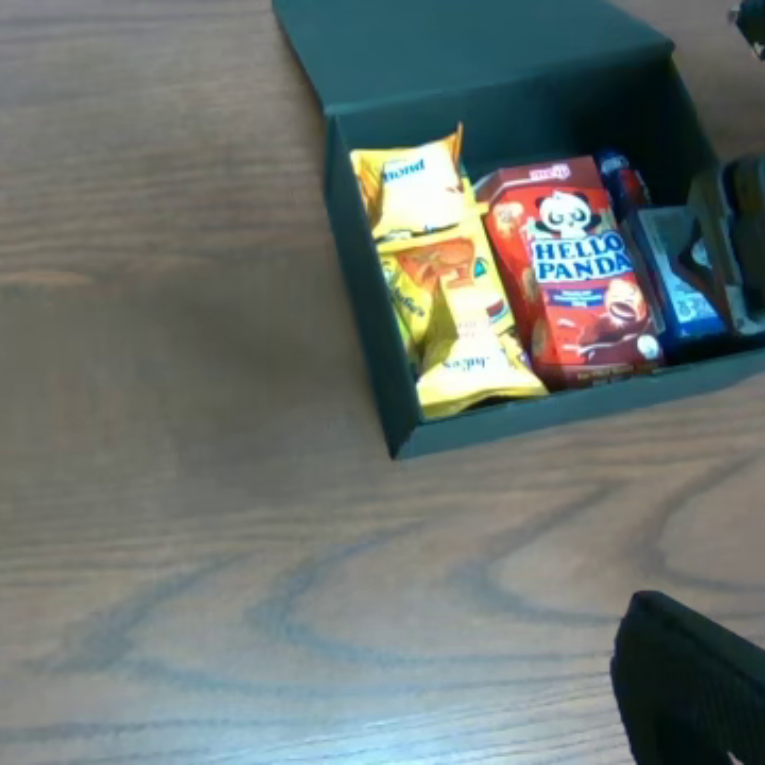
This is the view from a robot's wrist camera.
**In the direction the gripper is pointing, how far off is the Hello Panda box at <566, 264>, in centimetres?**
29.3

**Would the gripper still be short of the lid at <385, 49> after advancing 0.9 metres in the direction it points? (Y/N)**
N

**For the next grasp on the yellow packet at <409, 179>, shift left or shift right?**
right

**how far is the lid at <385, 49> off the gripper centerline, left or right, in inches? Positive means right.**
2.1

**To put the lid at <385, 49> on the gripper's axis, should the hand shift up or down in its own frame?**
up

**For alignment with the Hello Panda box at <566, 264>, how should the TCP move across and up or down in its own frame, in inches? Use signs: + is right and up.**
(5.8, -1.4)

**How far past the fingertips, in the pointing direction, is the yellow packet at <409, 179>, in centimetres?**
31.4

